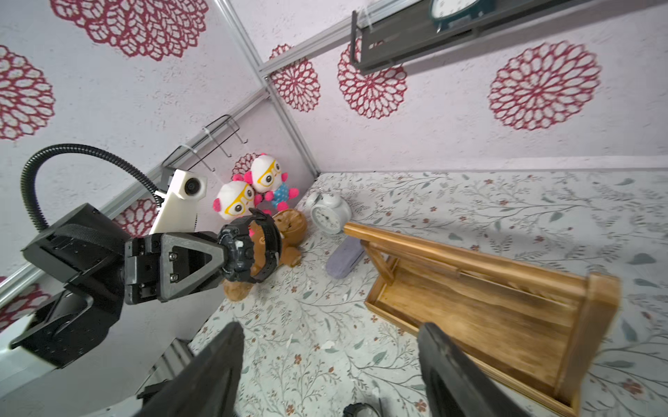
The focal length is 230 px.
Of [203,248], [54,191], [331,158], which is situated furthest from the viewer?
[331,158]

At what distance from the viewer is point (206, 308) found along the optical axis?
29.56 inches

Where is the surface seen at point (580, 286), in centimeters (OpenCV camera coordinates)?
(17.9, 5.5, 16.8)

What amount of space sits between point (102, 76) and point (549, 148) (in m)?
1.033

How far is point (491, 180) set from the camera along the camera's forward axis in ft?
1.873

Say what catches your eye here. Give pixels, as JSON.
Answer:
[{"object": "ribbed black hose", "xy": [72, 147]}]

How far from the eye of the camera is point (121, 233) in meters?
0.285

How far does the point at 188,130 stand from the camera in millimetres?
672

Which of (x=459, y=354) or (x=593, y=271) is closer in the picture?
(x=459, y=354)

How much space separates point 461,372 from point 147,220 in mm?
763

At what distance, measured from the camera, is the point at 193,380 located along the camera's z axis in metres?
0.064

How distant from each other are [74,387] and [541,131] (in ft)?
3.926

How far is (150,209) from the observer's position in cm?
62.2

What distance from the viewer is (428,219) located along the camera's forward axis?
1.888 ft

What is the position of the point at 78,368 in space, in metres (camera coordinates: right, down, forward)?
(-0.591, 0.357, 0.544)

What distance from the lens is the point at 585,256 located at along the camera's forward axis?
383 mm

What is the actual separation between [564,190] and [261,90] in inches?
34.30

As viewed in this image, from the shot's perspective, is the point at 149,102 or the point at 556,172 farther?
the point at 149,102
